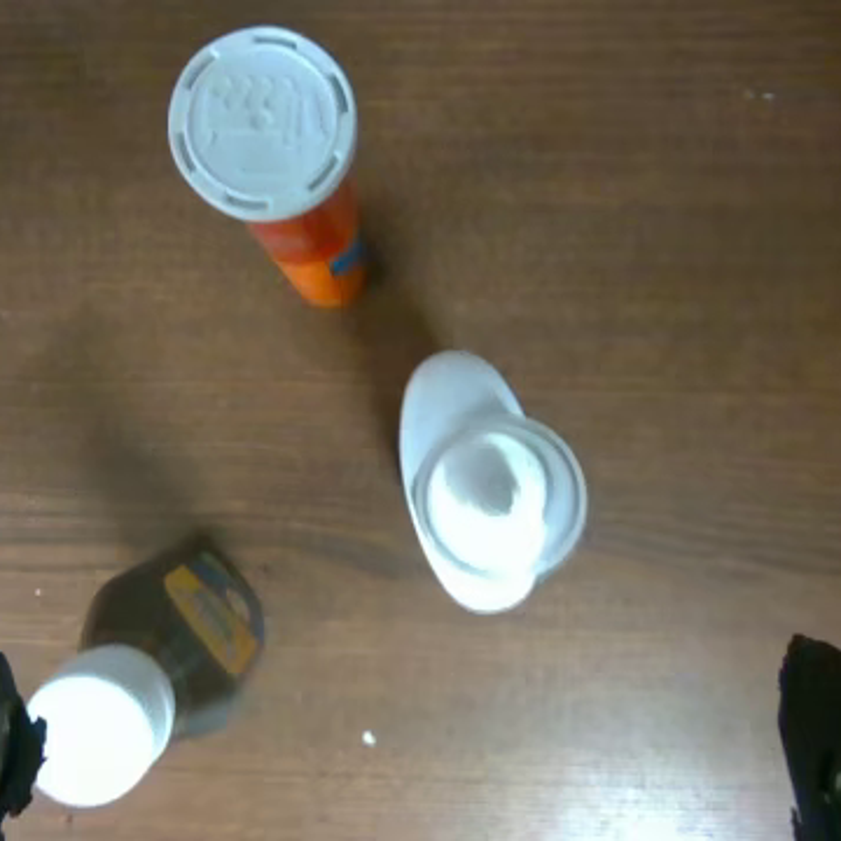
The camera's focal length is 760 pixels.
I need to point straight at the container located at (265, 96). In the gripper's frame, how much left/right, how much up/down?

left: 0.019 m, up: 0.067 m

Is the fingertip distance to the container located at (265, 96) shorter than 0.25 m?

yes

